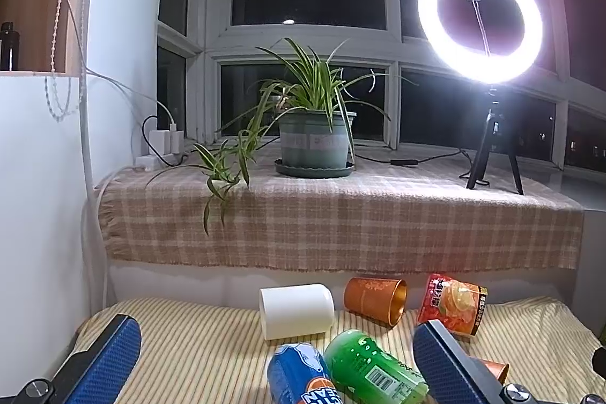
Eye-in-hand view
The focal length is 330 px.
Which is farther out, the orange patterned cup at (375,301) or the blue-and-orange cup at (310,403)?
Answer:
orange patterned cup
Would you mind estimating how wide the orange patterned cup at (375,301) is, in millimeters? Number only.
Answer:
66
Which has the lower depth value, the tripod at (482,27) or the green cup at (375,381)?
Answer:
green cup
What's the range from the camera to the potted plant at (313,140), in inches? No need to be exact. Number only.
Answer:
21
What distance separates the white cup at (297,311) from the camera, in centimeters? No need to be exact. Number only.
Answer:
42
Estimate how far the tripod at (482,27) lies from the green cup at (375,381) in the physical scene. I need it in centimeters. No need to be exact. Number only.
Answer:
62
